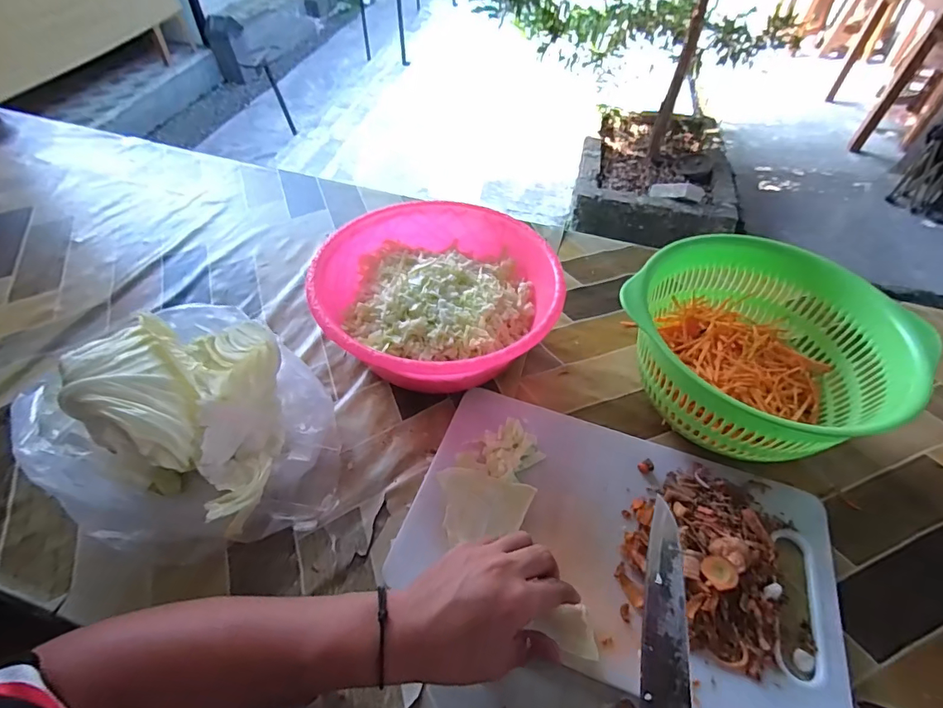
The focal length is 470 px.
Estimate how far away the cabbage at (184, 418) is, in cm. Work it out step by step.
Edge pixels: (59, 407), (281, 407)
True size ~ 17.8 cm
Size in pixels = 281 - 59 = 222 px
Depth = focal length * true size / size in pixels = 470 * 17.8 / 222 = 37.7 cm
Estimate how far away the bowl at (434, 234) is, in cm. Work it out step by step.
Edge pixels: (306, 296), (565, 296)
True size ~ 27.2 cm
Size in pixels = 565 - 306 = 259 px
Depth = focal length * true size / size in pixels = 470 * 27.2 / 259 = 49.4 cm
